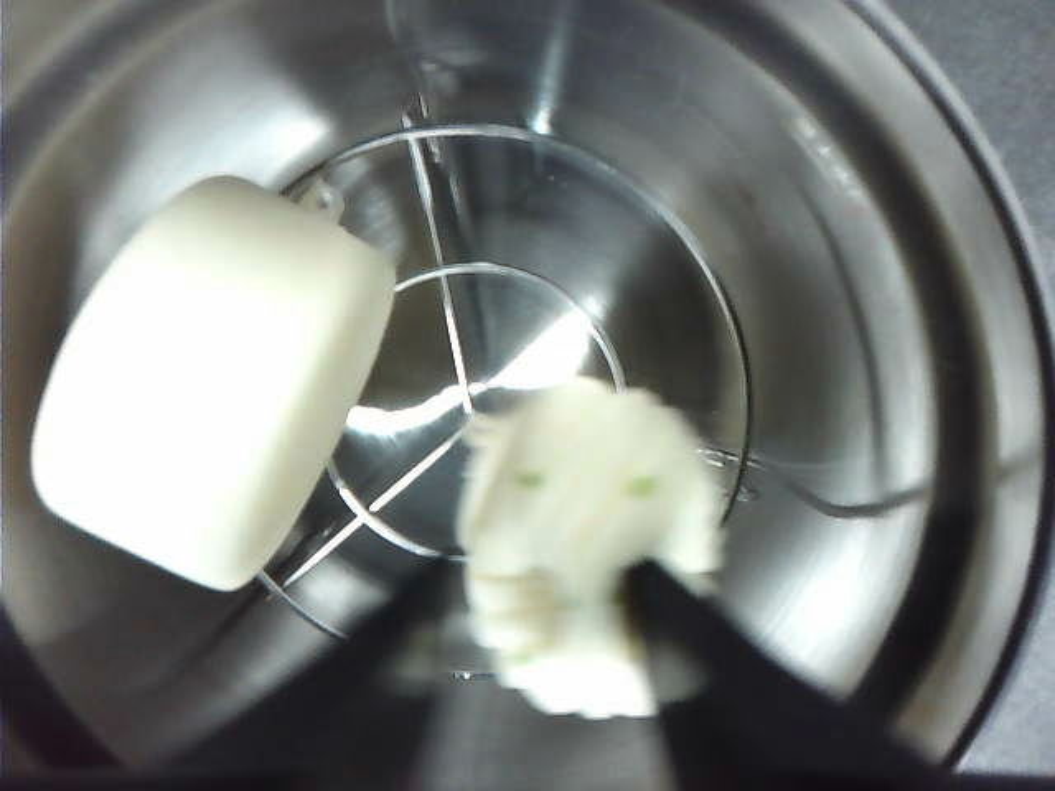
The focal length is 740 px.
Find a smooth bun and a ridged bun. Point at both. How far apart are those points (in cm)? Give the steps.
Smooth bun: at (206, 379), depth ≈ 9.9 cm
Ridged bun: at (586, 546), depth ≈ 10.9 cm
Difference in the image plane ≈ 5.7 cm
Depth difference = 10.9 - 9.9 = 1.0 cm
Total distance = √(difference in the image plane² + depth difference²) = √(5.7² + 1.0²) = 5.8 cm
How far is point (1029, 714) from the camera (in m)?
0.255
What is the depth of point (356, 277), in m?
0.110
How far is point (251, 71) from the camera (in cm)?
11.7
